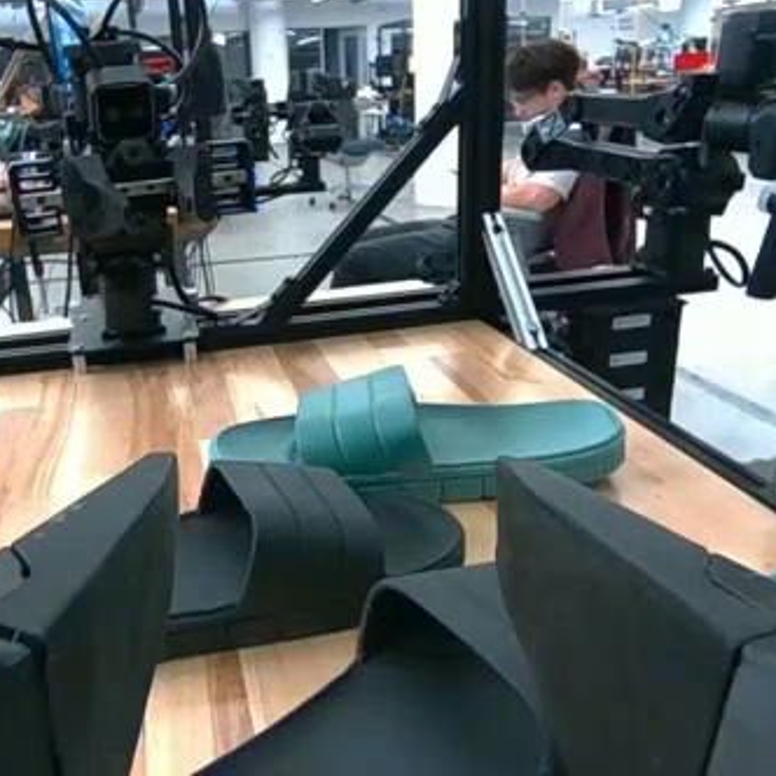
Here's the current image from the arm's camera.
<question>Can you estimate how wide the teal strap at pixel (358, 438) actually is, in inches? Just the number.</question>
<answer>3.0</answer>
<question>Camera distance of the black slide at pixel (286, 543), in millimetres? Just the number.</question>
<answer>360</answer>
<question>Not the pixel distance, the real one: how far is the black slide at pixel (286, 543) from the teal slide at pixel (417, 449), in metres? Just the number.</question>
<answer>0.131</answer>
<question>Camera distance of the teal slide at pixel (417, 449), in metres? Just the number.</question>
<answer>0.458</answer>
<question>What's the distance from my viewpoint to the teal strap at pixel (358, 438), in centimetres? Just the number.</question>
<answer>46.2</answer>
